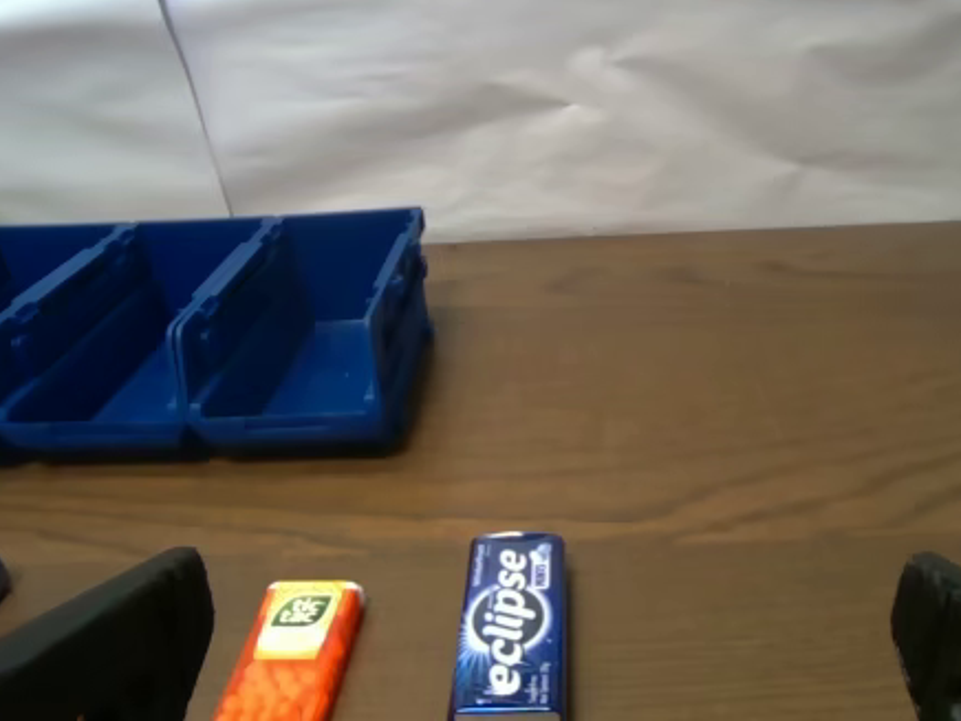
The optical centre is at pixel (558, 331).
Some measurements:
Q: How far is the orange candy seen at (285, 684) from the closed-fingertip point along each camera axis (x right, y forward, z up)? Report x, y, z in metres, measured from the fingertips.
A: (-0.096, 0.153, -0.094)
